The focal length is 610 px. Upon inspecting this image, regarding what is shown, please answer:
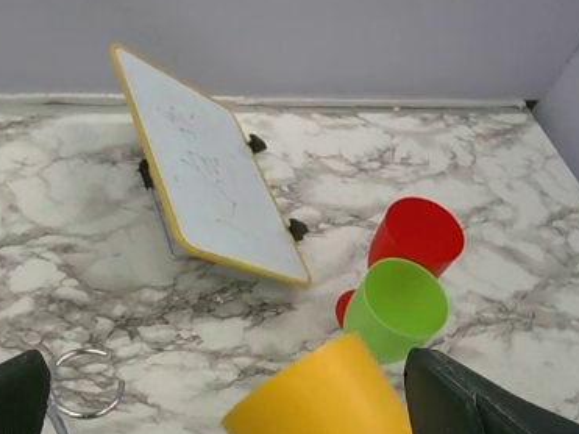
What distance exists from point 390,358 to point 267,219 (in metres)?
0.237

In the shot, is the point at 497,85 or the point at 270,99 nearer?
the point at 270,99

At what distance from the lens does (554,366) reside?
0.761 metres

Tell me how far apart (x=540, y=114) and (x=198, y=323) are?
80.3 cm

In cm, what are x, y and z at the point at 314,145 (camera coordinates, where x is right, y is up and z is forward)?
(3.5, 9.9, 89.5)

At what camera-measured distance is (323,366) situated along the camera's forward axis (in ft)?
0.888

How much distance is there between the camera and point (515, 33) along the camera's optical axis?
100.3 centimetres

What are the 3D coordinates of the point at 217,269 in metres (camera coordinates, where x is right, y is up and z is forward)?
(-0.084, -0.062, 0.710)

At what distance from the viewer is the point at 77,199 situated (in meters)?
0.717

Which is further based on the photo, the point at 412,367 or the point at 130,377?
the point at 130,377

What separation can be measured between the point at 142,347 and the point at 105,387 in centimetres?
5.9

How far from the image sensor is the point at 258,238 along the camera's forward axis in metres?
0.667

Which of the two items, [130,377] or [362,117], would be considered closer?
[130,377]

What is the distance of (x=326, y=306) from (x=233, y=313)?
115mm

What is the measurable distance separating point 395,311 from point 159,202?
321mm

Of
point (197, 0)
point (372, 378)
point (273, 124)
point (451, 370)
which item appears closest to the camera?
point (451, 370)

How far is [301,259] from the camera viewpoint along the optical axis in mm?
721

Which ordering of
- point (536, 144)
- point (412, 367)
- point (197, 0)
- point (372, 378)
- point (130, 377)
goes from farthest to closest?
point (536, 144) → point (197, 0) → point (130, 377) → point (372, 378) → point (412, 367)

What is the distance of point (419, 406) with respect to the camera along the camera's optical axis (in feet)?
0.449

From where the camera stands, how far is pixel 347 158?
0.898 meters

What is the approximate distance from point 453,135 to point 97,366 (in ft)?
2.212

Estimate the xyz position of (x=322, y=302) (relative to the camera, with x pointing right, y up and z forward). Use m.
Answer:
(0.038, -0.101, 0.723)

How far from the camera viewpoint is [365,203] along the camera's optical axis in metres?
0.851
